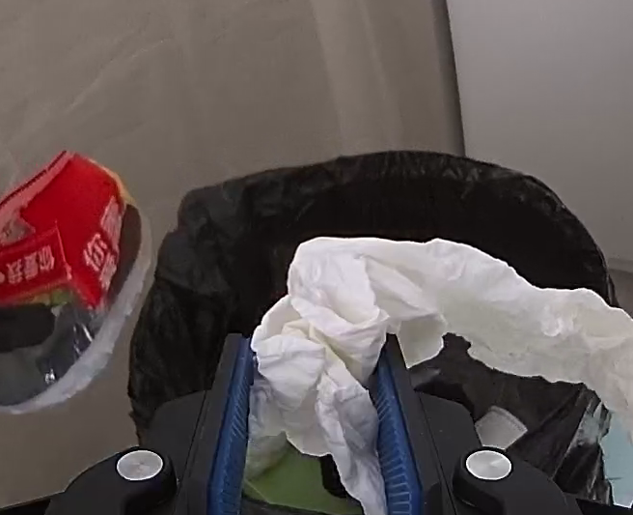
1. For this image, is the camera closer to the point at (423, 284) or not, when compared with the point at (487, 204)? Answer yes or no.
Yes.
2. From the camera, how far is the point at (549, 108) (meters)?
About 1.25 m.
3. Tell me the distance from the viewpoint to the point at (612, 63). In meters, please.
About 1.09 m.
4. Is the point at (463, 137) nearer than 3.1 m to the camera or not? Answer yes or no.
Yes.
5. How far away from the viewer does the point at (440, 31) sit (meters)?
About 1.26 m.
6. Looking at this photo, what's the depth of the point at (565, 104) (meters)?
About 1.21 m.
